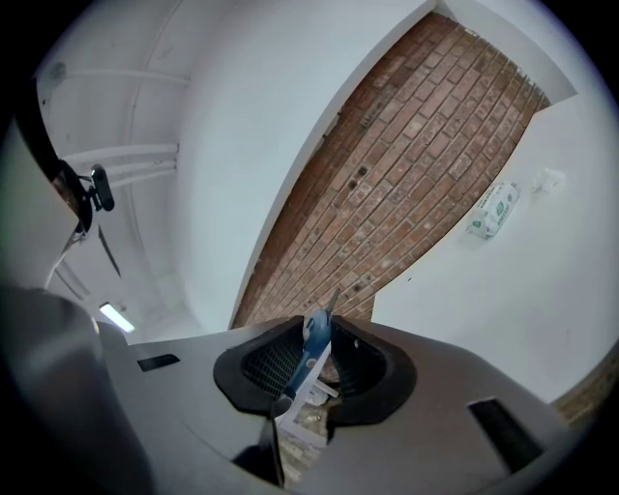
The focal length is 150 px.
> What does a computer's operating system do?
It manages the computer's hardware and lets other programs run.
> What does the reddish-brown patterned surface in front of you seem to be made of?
Brick
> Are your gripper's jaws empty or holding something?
Holding something
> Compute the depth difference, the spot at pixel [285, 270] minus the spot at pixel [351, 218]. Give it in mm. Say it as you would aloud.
Two hundred ninety-six millimetres.
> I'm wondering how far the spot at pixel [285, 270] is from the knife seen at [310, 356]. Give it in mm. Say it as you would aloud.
Eight hundred fifty-nine millimetres.
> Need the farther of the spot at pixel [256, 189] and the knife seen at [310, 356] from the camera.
The spot at pixel [256, 189].
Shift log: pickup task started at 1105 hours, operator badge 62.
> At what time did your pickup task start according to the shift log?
The pickup task started at 1105 hours.
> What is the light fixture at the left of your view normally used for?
It is used to light up the room.
